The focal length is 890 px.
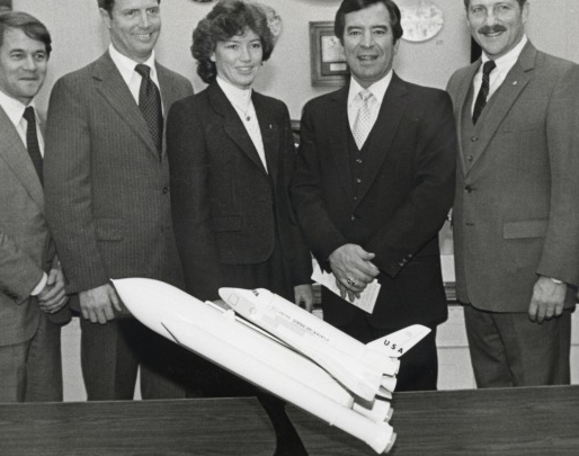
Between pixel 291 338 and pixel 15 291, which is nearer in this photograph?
pixel 291 338

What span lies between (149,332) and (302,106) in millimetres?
967

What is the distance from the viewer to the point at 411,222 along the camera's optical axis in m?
3.06

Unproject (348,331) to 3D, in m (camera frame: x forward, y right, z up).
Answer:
(3.12, 0.21, -0.36)

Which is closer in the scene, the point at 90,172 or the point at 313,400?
the point at 313,400

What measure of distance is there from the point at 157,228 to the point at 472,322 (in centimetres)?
116

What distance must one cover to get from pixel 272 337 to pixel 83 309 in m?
0.93

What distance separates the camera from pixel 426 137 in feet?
10.1

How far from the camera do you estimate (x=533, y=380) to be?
10.1 ft

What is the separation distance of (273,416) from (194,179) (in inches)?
37.4

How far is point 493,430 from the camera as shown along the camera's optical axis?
2707 millimetres

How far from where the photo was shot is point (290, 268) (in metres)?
3.14

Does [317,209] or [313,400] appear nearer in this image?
[313,400]

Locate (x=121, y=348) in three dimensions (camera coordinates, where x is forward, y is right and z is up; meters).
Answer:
(3.20, -0.59, -0.42)

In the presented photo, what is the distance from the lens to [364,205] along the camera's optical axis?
3090mm

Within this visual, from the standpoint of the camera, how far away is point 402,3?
3.02m

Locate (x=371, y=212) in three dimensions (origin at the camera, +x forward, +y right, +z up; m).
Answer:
(3.09, 0.28, 0.05)

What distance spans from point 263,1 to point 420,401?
1458mm

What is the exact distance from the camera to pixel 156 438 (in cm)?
276

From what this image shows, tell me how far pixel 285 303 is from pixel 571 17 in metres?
1.41

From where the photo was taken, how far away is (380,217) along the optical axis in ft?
10.1
